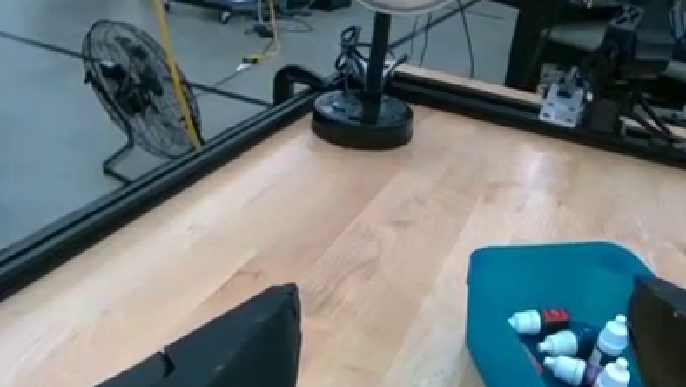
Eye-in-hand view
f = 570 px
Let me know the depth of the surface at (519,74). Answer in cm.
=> 113.4cm
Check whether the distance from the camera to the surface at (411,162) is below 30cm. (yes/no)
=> No
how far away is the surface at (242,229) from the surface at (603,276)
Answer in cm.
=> 29.8cm
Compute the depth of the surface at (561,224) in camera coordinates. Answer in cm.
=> 54.4cm
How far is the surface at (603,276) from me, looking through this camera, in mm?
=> 391mm
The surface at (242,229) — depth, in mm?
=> 504mm
